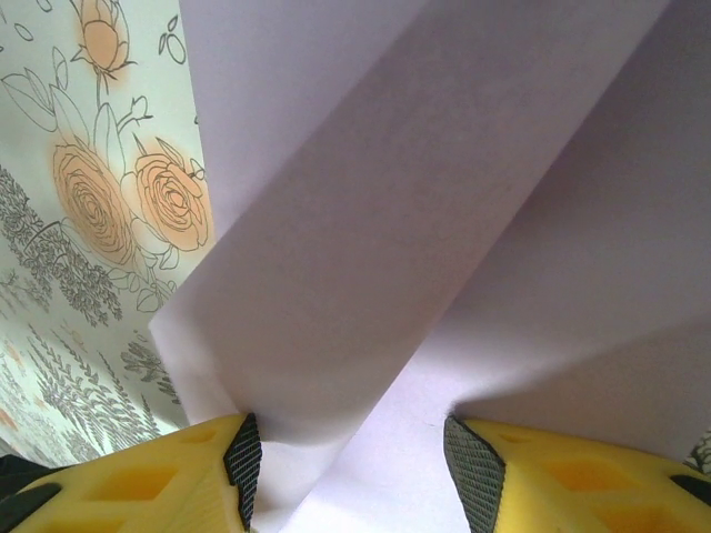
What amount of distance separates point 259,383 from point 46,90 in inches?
3.95

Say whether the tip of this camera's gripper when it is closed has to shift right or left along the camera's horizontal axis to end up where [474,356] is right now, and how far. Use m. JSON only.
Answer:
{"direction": "right", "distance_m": 0.020}

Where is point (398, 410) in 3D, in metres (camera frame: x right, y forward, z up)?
(0.009, 0.097, -0.032)

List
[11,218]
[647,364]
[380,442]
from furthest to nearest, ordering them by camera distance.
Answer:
1. [11,218]
2. [380,442]
3. [647,364]

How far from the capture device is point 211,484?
0.065 metres

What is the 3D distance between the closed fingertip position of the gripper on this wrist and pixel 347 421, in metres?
0.006

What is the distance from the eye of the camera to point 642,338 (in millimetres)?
62

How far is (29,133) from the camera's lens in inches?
5.26

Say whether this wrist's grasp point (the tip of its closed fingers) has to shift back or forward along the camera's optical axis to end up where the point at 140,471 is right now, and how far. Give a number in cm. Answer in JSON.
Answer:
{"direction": "back", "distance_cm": 2.4}

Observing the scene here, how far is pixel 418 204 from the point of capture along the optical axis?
7.1 centimetres

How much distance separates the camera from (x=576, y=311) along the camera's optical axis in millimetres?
66

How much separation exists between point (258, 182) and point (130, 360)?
12.2 cm

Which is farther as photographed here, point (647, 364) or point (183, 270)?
point (183, 270)

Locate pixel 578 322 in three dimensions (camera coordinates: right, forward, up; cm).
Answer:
(3.4, 6.6, -0.9)

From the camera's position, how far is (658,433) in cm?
6.7

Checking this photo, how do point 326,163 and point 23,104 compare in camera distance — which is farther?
point 23,104

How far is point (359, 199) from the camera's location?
0.076 meters

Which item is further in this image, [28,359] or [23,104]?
[28,359]

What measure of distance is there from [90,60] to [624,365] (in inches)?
5.01

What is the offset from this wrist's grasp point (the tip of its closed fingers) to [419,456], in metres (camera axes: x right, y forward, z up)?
(0.013, 0.007, -0.009)

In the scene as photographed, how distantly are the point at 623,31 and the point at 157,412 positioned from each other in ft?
0.641

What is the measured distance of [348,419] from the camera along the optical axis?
0.321 ft

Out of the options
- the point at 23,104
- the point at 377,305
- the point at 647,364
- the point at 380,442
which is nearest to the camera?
the point at 647,364

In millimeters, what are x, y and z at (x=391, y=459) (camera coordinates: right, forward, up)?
(8, 106, -47)

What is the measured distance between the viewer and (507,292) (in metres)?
0.071

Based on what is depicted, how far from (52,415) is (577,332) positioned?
0.344 meters

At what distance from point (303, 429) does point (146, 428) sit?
0.136 m
